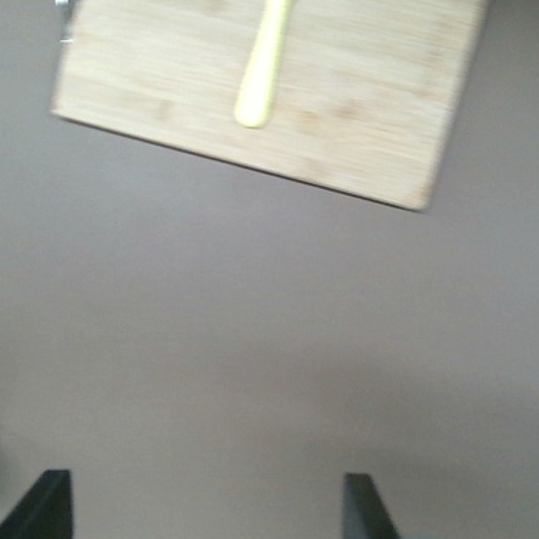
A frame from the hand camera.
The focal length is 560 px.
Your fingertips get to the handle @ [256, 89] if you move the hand 0.020 meters to the right, 0.194 meters up and 0.328 meters forward.
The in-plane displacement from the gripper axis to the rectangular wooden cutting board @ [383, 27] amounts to 0.125 meters to the right and 0.243 meters up.
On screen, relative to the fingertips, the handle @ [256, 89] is higher.
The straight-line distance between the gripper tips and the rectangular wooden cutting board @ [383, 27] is 0.422 meters.
